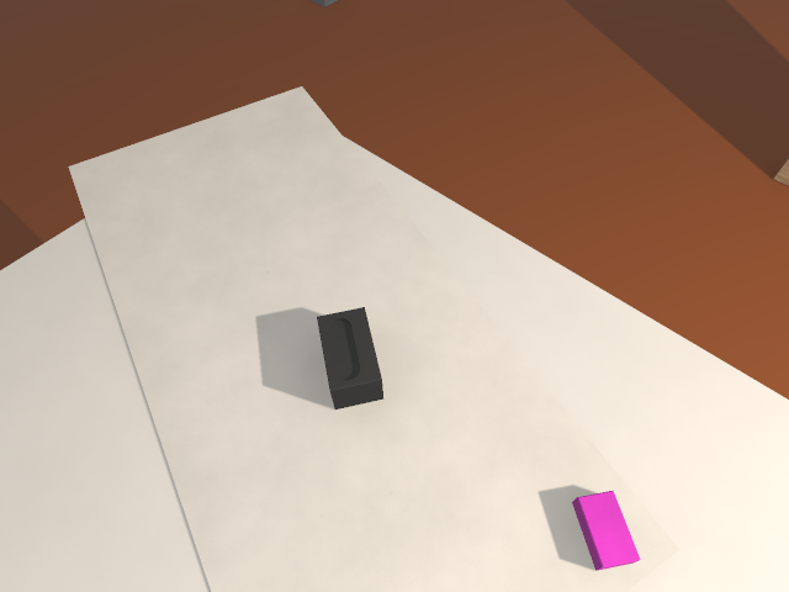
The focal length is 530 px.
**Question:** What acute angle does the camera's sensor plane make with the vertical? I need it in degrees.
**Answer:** 55 deg

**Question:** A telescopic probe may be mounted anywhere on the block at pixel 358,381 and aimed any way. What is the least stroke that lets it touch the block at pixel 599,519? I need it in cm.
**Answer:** 16cm

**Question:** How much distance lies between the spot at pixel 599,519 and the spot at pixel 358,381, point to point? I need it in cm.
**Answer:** 20cm

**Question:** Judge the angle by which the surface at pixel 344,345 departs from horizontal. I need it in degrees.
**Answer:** 0 deg

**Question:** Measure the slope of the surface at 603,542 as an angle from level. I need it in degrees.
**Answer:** 0 deg

